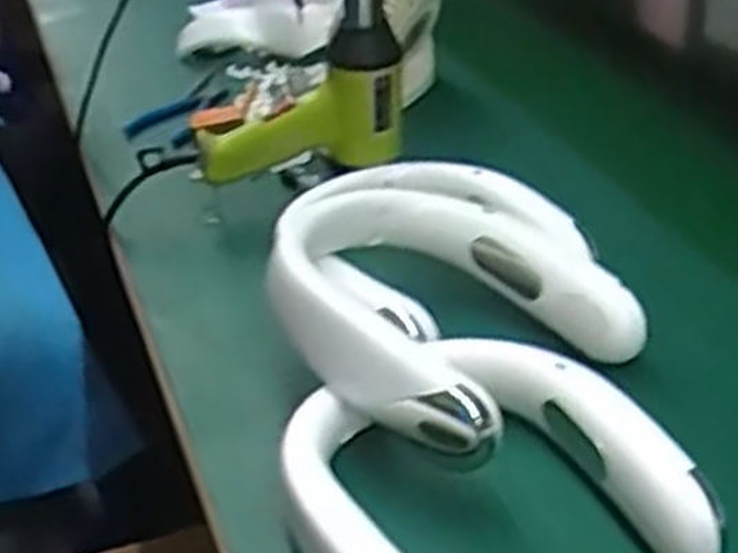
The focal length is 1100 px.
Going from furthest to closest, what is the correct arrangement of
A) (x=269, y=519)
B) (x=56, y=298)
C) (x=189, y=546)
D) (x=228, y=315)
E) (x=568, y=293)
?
1. (x=56, y=298)
2. (x=189, y=546)
3. (x=228, y=315)
4. (x=568, y=293)
5. (x=269, y=519)

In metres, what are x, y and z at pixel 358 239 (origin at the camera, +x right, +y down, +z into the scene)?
(-0.007, -0.025, 0.722)

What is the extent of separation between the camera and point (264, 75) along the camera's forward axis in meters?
1.048

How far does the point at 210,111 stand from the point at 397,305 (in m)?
0.350

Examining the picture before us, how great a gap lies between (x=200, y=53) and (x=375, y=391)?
552 mm

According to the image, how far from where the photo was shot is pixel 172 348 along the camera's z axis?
0.722m

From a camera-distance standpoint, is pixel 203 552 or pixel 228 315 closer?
pixel 228 315

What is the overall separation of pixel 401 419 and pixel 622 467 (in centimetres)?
12.2

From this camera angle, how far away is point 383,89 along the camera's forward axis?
2.671 ft

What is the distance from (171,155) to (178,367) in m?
0.191

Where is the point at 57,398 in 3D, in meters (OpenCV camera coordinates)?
(-0.305, 0.119, 1.091)

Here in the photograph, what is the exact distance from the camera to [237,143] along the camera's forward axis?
815mm

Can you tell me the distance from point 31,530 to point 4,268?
0.629 meters

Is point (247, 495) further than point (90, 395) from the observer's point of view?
No

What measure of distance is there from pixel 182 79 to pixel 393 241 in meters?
0.427

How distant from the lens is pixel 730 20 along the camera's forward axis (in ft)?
6.846

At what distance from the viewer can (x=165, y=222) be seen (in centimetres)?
84.4

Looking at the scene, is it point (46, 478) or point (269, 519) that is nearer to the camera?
point (269, 519)

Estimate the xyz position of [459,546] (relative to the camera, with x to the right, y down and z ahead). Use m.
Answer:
(0.048, 0.143, 0.599)

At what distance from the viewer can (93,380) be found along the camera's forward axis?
1109 millimetres

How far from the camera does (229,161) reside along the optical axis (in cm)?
82.0

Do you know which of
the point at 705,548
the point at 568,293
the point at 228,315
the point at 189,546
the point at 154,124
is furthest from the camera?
the point at 154,124

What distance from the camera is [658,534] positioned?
560 millimetres
